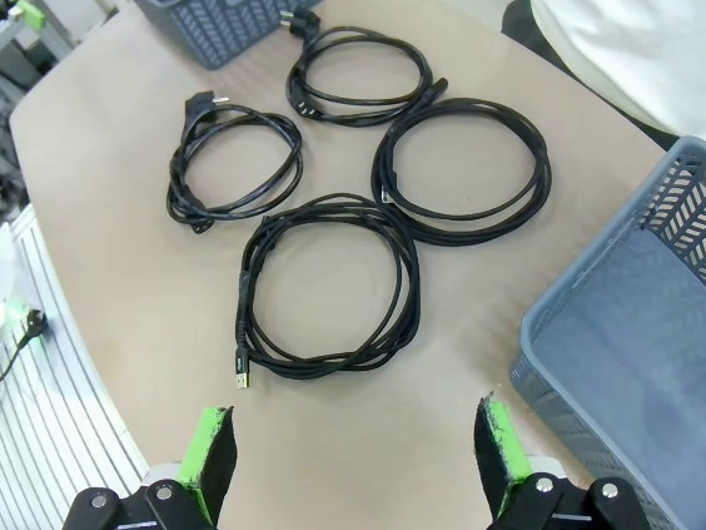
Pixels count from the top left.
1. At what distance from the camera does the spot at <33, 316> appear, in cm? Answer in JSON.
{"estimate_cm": 59.9}
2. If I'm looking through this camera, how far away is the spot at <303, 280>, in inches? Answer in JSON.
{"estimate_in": 16.1}
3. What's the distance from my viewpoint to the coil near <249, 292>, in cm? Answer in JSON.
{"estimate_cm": 39.6}
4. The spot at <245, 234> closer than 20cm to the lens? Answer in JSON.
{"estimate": false}
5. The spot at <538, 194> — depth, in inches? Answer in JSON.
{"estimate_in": 15.2}
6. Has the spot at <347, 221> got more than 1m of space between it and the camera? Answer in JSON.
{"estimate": false}
